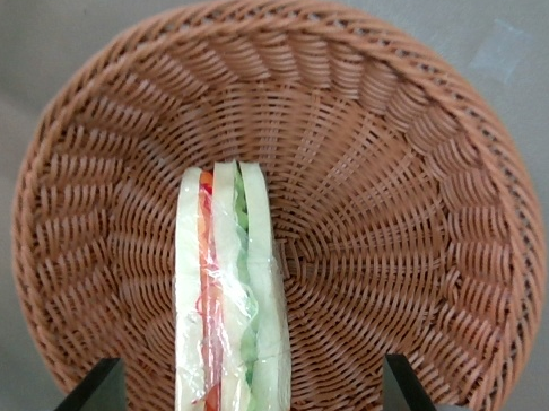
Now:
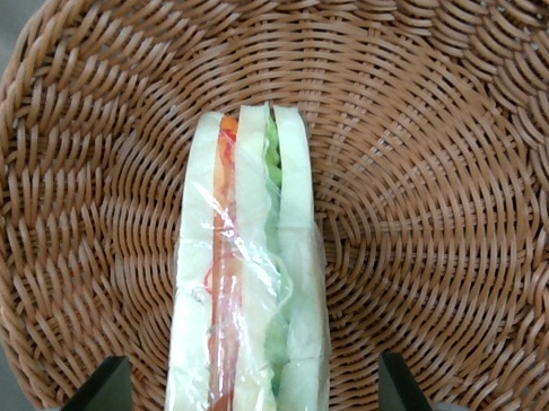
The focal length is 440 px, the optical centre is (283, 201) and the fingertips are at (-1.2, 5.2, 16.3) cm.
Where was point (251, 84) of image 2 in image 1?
[221, 141]
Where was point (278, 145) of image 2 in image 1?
[244, 194]
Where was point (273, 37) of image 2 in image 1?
[237, 104]
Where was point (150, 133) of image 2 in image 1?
[144, 181]
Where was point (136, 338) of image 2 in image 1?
[143, 341]
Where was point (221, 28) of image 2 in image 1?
[195, 97]
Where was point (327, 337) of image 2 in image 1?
[285, 338]
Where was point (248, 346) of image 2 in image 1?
[229, 350]
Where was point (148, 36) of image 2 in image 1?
[138, 109]
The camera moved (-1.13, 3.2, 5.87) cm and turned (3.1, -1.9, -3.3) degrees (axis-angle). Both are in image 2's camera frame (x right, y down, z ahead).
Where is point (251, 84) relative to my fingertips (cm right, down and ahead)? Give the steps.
In image 1: (221, 141)
Lens distortion: small
Corrected for the turn = (221, 141) rotated by (-3.1, 1.9, 3.3) degrees = (239, 162)
Parallax in y = 162 − 84 = 78 px
Pixels from centre = 162 − 201 = -39 px
Depth = (focal length × move down − pixels from centre × move ahead) ÷ parallax = (440 × 3.2 − (-39) × 5.87) ÷ 78 = (1408 − (-228.93)) ÷ 78 = 1636.93 ÷ 78 = 21.0 cm
Right of the camera = (x − centre x) × depth ÷ focal length = (251 − 283) × 21.0 ÷ 440 = -1.5 cm
Down from the camera = (y − centre y) × depth ÷ focal length = (84 − 201) × 21.0 ÷ 440 = -5.6 cm
From the fingertips = (right, down, depth) − fingertips = (-1.5, -5.6, 21.0) − (-1.2, 5.2, 16.3) = (-0.3, -10.8, 4.7) cm
If I closed now, would that point be between the fingertips? no
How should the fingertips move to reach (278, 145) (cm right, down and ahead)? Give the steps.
In image 1: (244, 194)
Lens distortion: small
Corrected for the turn = (244, 194) rotated by (-3.1, 1.9, 3.3) degrees = (258, 216)
Parallax in y = 216 − 145 = 71 px
Pixels from centre = 216 − 201 = 15 px
Depth = (focal length × move down − pixels from centre × move ahead) ÷ parallax = (440 × 3.2 − 15 × 5.87) ÷ 71 = (1408 − 88.05) ÷ 71 = 1319.95 ÷ 71 = 18.6 cm
Right of the camera = (x − centre x) × depth ÷ focal length = (278 − 283) × 18.6 ÷ 440 = -0.2 cm
Down from the camera = (y − centre y) × depth ÷ focal length = (145 − 201) × 18.6 ÷ 440 = -2.4 cm
From the fingertips = (right, down, depth) − fingertips = (-0.2, -2.4, 18.6) − (-1.2, 5.2, 16.3) = (1.0, -7.6, 2.3) cm
If I closed now, would that point be between the fingertips? no
